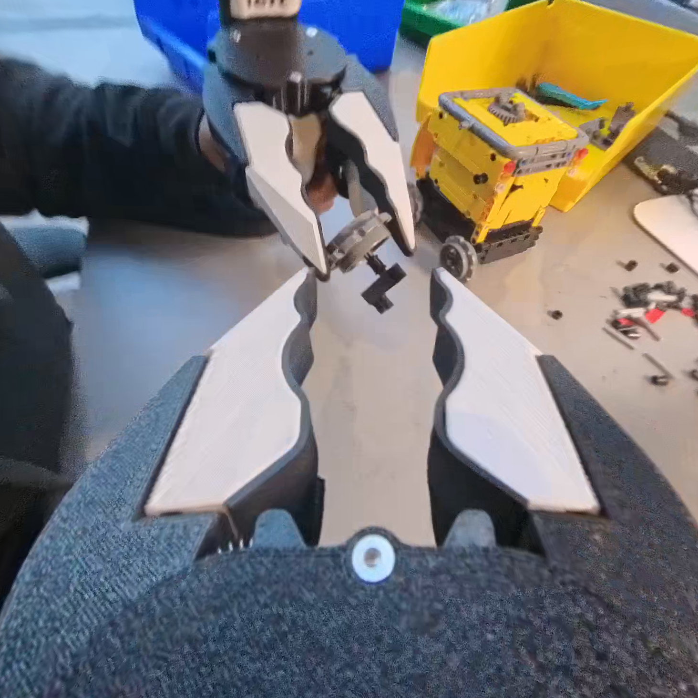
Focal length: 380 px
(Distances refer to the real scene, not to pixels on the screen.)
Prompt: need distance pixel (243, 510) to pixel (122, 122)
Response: 33.3 centimetres

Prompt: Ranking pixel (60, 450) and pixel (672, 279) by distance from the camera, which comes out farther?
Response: pixel (672, 279)

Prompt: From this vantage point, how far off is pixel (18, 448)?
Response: 22.2 centimetres

